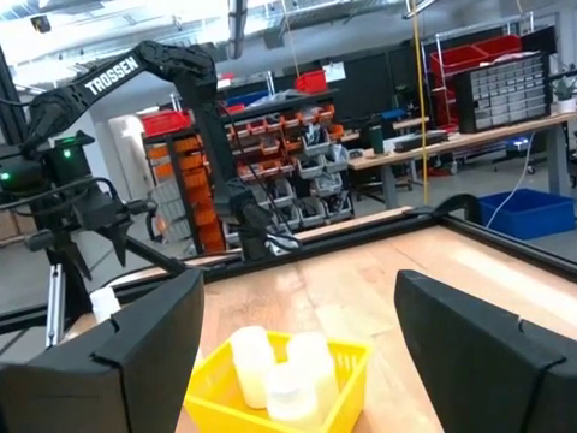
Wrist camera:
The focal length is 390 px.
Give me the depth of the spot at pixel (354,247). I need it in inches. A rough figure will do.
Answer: 29
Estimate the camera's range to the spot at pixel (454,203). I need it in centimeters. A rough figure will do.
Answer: 76
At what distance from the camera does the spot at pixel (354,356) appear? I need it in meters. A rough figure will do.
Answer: 0.34
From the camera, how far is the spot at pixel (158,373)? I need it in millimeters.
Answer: 71
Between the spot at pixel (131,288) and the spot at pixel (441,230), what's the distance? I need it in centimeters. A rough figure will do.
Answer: 59
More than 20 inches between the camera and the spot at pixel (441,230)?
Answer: yep
